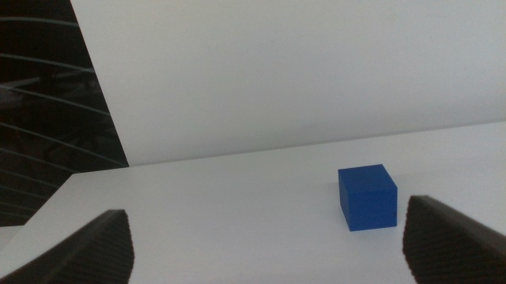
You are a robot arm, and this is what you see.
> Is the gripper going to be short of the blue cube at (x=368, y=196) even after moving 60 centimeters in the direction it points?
no
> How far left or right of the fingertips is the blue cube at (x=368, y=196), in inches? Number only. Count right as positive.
4.5
